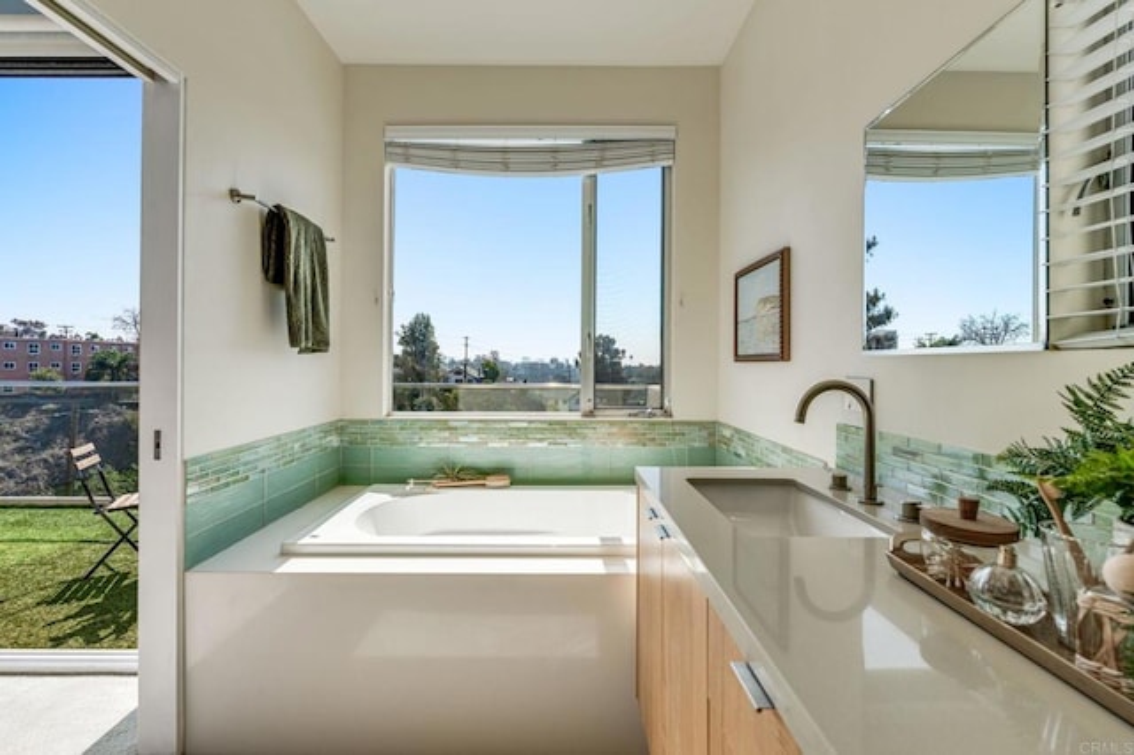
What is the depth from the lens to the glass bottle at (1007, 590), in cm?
64.7
